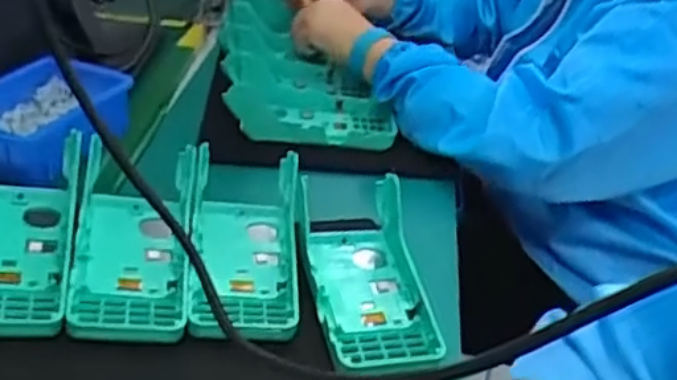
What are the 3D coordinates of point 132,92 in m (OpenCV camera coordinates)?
(-0.192, -0.091, 0.746)

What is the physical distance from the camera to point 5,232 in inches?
22.07

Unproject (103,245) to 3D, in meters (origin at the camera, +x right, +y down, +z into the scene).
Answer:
(-0.169, 0.040, 0.578)

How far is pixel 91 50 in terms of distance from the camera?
2.755 feet

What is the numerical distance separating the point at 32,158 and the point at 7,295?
162mm

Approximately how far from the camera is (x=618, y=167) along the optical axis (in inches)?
29.38

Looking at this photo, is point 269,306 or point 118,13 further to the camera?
point 118,13

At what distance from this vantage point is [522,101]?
0.740 metres

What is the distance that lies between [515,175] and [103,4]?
21.03 inches

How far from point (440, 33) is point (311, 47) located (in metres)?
0.254

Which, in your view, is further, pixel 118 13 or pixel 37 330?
pixel 118 13

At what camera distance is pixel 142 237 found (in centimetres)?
58.9

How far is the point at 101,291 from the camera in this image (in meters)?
0.538

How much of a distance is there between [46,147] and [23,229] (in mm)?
100

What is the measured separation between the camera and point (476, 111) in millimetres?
749

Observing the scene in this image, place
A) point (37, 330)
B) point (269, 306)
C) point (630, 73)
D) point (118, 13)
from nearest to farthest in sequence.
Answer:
point (37, 330), point (269, 306), point (630, 73), point (118, 13)

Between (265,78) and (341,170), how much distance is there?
14.7cm

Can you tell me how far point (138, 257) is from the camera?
57.5 centimetres

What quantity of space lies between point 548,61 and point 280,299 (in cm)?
43.8

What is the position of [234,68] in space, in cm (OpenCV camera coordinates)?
(-10.4, -12.3, 80.1)

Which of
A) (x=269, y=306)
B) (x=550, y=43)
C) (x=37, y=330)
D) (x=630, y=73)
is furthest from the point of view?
(x=550, y=43)

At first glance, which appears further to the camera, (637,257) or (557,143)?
(637,257)

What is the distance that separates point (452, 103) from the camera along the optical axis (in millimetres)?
761
